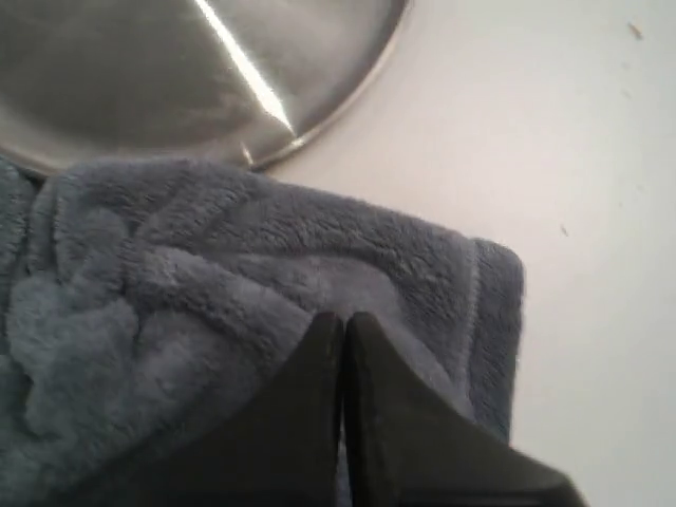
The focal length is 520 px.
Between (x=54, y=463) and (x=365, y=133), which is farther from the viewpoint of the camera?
(x=365, y=133)

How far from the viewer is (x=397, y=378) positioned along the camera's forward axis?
0.09m

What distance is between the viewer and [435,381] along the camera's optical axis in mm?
183

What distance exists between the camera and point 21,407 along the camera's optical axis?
0.16 meters

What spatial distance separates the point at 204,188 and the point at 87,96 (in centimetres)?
8.7

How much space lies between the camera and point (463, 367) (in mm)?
204

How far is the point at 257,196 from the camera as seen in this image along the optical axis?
0.677ft

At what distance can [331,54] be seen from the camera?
23.9cm

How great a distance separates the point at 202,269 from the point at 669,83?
8.61 inches

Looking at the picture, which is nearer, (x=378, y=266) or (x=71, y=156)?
(x=378, y=266)

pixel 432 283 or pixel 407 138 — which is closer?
pixel 432 283

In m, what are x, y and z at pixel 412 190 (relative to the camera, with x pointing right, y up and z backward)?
(0.033, 0.018, -0.231)

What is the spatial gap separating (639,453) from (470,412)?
0.08 metres

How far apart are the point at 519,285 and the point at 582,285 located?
0.138 ft

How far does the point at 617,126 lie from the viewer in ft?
0.77

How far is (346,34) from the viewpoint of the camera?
0.24 m

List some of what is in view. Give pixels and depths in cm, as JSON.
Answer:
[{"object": "plate", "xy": [160, 75], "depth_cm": 24.1}, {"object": "towel", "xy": [211, 286], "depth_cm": 17.6}]

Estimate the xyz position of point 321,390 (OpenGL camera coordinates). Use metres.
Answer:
(-0.002, -0.025, -0.082)
